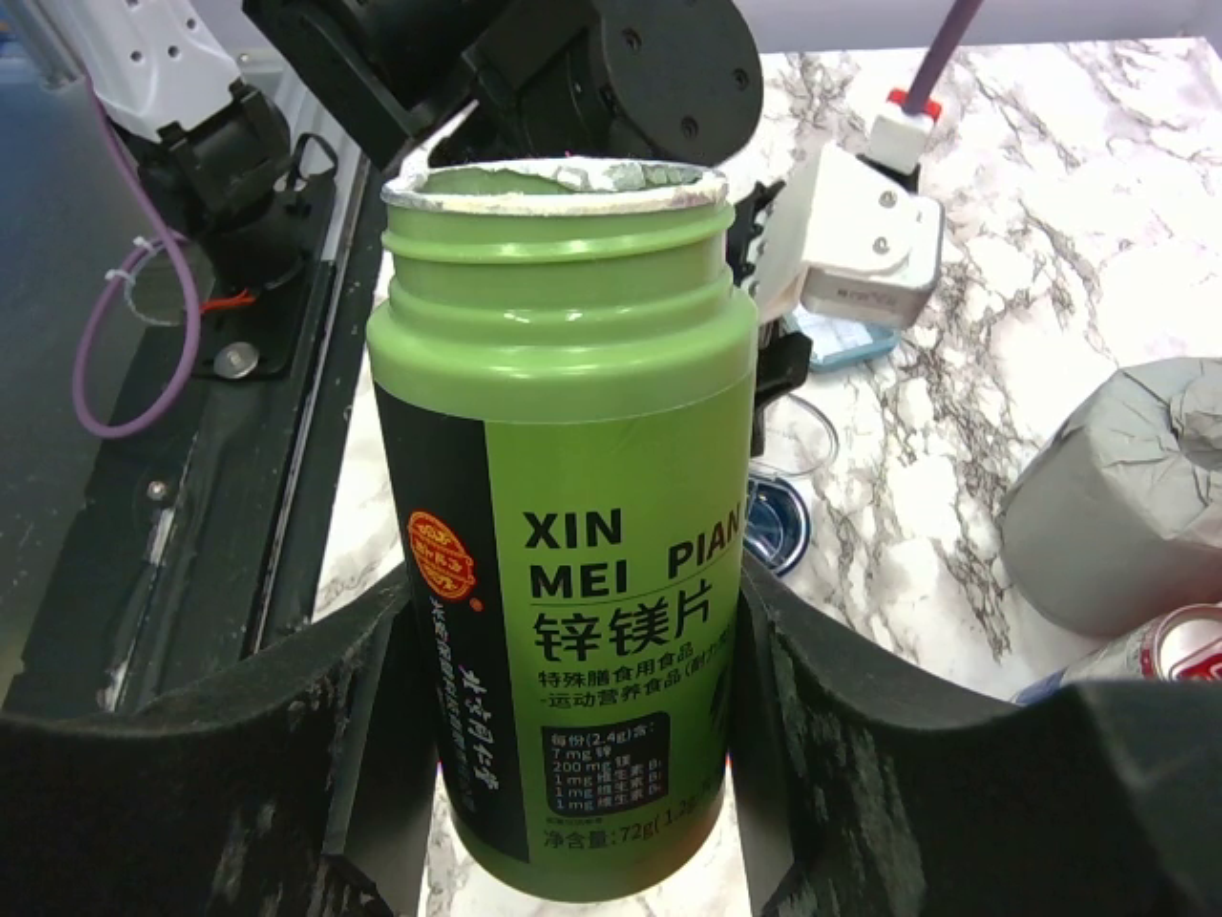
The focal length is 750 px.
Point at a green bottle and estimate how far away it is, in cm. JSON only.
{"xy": [562, 342], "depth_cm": 7.6}
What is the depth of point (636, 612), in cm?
9.0
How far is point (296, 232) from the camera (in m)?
0.55
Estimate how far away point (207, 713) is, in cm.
7.0
